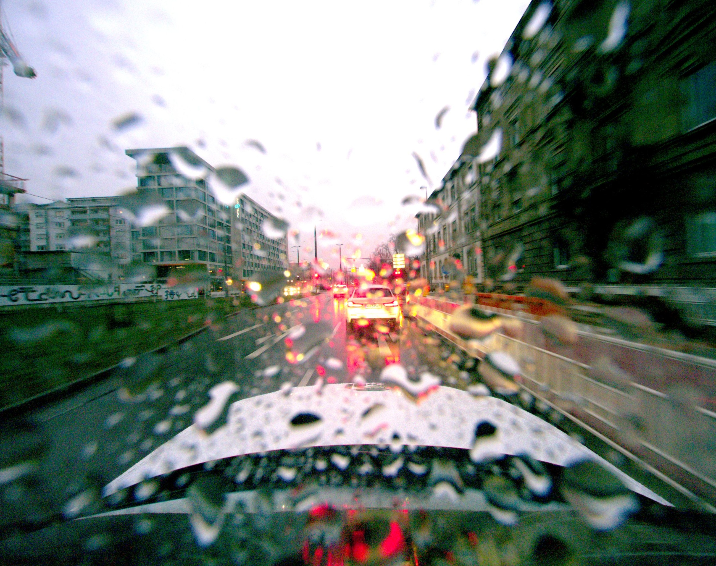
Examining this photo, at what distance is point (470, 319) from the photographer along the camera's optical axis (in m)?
4.99

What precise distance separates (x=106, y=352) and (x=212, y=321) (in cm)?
469

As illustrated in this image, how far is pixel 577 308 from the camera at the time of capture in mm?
4357

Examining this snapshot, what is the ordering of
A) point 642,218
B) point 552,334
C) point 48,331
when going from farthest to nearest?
point 48,331, point 642,218, point 552,334

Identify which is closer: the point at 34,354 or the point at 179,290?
the point at 34,354

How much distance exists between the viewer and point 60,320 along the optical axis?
16215mm

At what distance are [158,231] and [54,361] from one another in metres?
75.9

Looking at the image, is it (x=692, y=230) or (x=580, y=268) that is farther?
(x=580, y=268)

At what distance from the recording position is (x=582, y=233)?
1139 centimetres

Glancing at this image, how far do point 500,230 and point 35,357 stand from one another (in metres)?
21.4

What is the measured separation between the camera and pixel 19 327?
13668 millimetres

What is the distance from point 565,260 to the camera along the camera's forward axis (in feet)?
43.6

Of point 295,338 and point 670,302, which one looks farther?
point 295,338

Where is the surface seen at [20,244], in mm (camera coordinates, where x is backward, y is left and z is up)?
(-34553, 44134, 4633)

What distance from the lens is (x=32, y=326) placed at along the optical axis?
13832 mm

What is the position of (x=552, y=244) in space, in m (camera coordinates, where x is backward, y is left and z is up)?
(-13.33, -9.45, 1.79)

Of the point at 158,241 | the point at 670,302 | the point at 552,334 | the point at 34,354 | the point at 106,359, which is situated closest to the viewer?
the point at 552,334

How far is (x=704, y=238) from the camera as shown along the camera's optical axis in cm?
785

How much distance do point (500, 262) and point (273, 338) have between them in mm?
17266

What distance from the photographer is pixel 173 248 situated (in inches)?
2579

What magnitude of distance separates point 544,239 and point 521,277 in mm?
3026

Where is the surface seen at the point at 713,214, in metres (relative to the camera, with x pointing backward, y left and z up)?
(-7.55, -9.89, 1.87)

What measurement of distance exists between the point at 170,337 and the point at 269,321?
399 cm
